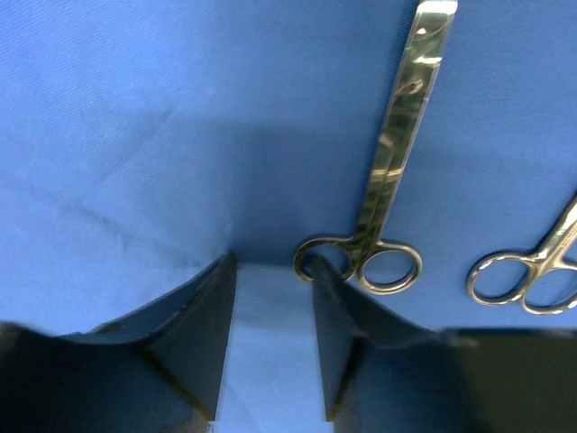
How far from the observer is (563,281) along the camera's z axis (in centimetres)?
14.9

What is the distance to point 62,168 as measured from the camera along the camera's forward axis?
127 mm

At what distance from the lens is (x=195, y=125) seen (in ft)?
0.381

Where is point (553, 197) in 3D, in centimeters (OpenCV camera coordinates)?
(9.6, -0.8, 12.6)

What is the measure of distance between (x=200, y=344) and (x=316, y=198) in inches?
2.62

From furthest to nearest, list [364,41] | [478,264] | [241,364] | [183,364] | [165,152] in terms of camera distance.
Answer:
1. [241,364]
2. [478,264]
3. [165,152]
4. [364,41]
5. [183,364]

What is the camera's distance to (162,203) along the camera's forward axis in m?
0.134

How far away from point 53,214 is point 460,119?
0.500ft

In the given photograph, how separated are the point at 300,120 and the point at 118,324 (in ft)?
0.255

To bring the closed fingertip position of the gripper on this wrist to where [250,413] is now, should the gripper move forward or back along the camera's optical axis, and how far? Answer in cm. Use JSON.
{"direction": "forward", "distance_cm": 7.6}

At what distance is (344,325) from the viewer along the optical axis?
0.253ft

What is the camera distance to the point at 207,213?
13.6cm

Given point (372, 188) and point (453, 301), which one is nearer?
point (372, 188)

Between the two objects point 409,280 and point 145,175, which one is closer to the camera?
point 145,175

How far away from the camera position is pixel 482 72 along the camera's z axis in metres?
0.103

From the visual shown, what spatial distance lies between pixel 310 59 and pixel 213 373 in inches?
3.80

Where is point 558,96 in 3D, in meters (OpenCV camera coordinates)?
(0.082, -0.038, 0.106)

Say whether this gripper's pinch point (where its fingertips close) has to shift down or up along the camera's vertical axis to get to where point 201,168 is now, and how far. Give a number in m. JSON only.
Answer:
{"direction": "up", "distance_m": 0.036}

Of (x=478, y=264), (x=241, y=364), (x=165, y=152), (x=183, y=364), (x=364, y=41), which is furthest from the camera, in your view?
(x=241, y=364)

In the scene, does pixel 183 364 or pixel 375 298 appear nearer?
pixel 183 364

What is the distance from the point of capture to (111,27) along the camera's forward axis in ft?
0.327

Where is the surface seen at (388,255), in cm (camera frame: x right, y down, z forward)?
(4.1, 1.4, 14.5)

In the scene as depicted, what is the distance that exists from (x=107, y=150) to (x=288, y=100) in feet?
0.214

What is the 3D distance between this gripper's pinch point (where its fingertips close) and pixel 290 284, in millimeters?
15

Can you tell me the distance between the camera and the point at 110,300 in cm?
16.7

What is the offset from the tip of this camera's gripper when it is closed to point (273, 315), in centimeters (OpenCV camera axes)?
(-0.1, 2.8, 1.9)

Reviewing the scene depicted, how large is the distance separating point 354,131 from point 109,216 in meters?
0.099
